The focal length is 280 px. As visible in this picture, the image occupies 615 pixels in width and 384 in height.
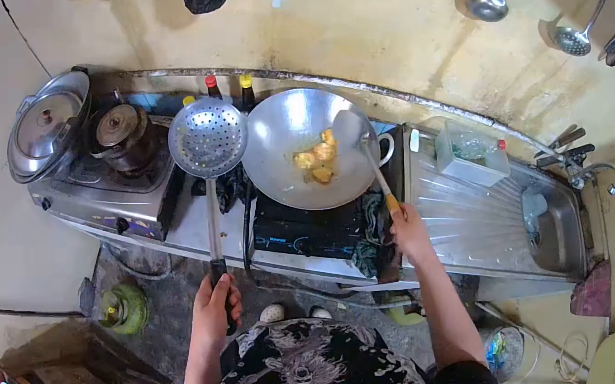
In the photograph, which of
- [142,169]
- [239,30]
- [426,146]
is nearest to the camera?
[239,30]

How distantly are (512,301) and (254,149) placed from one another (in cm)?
164.0

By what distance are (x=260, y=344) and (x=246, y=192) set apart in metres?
0.508

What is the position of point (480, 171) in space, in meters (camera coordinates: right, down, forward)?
(0.552, -0.076, 0.768)

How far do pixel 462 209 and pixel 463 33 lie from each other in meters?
0.506

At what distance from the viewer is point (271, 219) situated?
0.718m

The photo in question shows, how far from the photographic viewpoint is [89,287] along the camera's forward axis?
113.5 centimetres

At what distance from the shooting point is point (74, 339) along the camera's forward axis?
0.867 m

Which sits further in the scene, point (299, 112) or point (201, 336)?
point (299, 112)

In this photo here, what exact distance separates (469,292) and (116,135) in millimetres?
1927

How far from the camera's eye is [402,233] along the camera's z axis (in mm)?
454

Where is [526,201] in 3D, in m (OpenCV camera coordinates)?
(0.783, 0.012, 0.772)

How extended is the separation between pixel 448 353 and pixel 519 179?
0.784 metres

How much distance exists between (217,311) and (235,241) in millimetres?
475

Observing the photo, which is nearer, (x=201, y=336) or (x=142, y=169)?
(x=201, y=336)

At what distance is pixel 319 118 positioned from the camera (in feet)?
2.438

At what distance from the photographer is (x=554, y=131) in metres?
0.658

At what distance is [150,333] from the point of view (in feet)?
3.605

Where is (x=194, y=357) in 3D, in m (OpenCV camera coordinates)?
(-0.159, 0.226, 0.313)

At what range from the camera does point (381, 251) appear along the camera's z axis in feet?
2.449

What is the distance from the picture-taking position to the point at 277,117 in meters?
0.682

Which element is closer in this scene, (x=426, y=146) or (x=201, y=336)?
(x=201, y=336)

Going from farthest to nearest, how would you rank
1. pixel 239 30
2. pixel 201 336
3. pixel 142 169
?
pixel 142 169
pixel 239 30
pixel 201 336
